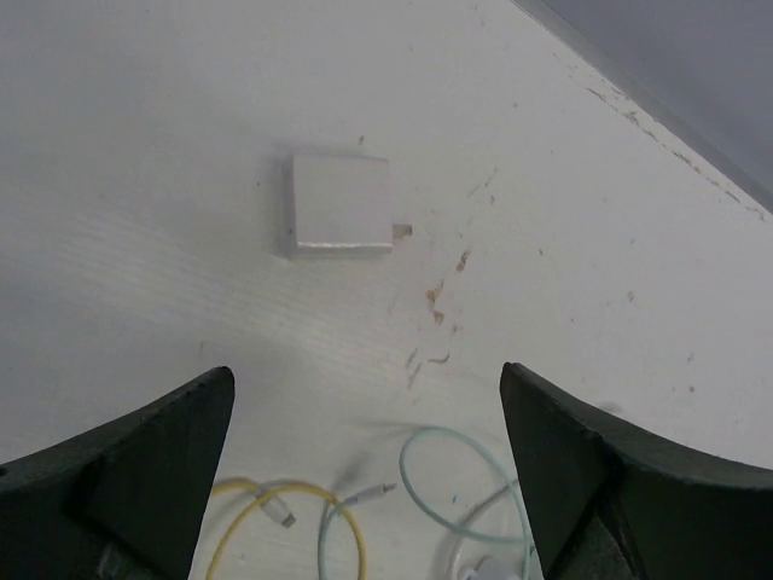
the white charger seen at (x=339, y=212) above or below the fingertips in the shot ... above
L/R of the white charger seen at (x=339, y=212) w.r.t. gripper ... left
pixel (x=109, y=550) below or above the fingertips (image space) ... below
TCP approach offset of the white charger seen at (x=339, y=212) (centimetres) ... 12.1
